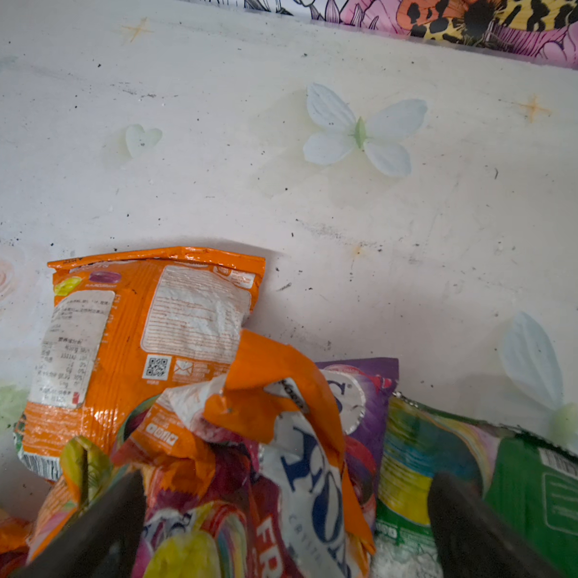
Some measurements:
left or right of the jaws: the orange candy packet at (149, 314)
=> left
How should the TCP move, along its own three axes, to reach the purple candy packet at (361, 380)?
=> 0.04 meters right, 0.03 meters down, 0.08 meters forward
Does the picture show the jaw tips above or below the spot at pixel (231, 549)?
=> above
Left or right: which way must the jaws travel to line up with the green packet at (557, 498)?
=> right
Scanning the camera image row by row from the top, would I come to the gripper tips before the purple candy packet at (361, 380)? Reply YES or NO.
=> NO
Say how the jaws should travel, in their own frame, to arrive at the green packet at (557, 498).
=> 0.11 meters right, 0.03 meters down, 0.02 meters forward
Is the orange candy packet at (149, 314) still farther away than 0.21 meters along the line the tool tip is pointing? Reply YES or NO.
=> NO
